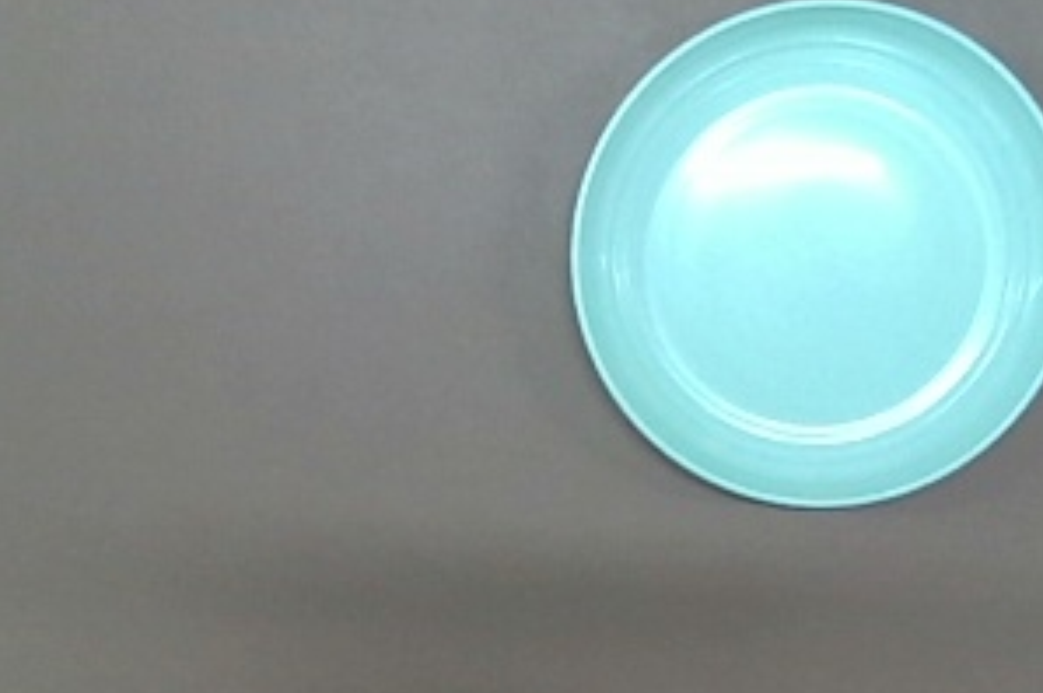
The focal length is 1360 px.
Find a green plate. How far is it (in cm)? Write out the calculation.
Pixel: (827, 222)
Opposite edges: (826, 1), (826, 505)
Size in pixels = 505 − 1 = 504 px
Physical size ≈ 19.7 cm
Depth = focal length × physical size / size in pixels = 1360 × 19.7 / 504 = 53.2 cm
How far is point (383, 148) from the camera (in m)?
0.555
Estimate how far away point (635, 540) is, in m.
0.568
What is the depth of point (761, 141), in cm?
53.9
